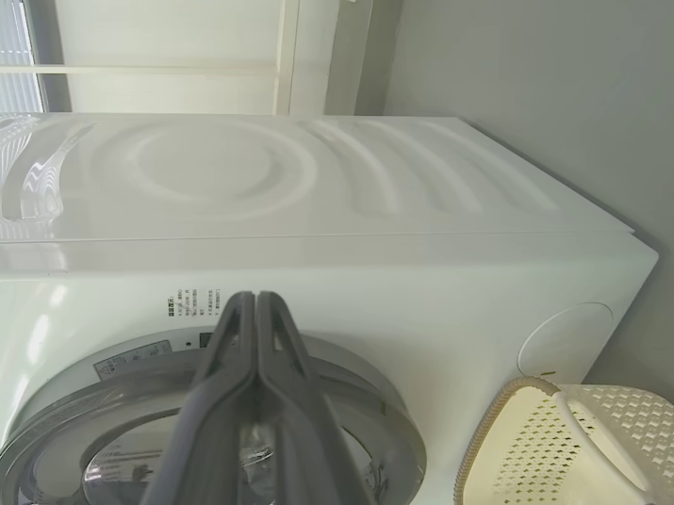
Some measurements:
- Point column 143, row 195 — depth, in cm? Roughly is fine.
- 49cm.
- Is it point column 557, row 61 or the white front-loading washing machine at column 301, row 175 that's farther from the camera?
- Point column 557, row 61.
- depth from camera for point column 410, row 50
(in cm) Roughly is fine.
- 108cm.
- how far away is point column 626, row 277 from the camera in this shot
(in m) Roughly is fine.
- 0.52m.
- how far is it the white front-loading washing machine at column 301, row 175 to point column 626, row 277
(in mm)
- 357mm.
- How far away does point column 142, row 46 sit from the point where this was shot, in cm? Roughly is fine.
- 112cm.
